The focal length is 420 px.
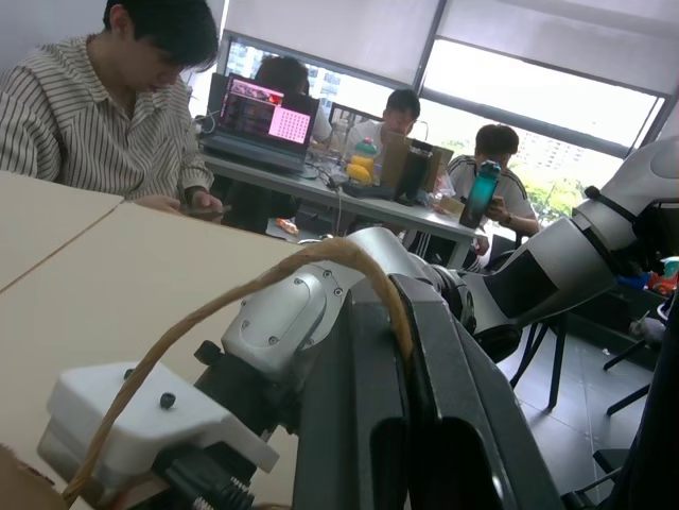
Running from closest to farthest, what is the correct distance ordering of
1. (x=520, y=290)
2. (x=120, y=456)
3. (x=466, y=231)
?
(x=120, y=456)
(x=520, y=290)
(x=466, y=231)

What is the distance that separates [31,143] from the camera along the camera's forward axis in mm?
795

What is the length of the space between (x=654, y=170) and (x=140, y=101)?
909 millimetres

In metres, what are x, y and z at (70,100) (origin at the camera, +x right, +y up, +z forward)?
(-0.525, 0.313, 0.818)

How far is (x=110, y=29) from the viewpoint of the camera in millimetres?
819

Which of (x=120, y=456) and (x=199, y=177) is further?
(x=199, y=177)

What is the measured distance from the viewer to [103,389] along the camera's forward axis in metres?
0.153

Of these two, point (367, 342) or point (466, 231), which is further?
point (466, 231)

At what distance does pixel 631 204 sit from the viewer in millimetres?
290

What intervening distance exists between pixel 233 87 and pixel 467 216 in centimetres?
77.1

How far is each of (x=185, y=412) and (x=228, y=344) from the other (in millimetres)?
60

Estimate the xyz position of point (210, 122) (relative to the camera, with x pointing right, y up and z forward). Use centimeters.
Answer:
(-37.1, 39.9, 122.3)

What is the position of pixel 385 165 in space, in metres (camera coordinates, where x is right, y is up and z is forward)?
(0.153, 0.297, 1.328)

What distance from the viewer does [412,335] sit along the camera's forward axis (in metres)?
0.070

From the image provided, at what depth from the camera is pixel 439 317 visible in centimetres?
7.2

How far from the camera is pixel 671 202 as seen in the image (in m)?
0.272

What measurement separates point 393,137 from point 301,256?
4.218 feet

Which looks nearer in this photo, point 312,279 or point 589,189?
point 312,279

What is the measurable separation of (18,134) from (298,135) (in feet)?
2.264

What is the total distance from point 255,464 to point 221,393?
0.114 feet

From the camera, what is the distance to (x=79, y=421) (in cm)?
14.5

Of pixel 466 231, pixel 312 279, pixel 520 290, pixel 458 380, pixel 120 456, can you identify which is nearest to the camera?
pixel 458 380

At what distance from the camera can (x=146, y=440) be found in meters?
0.135
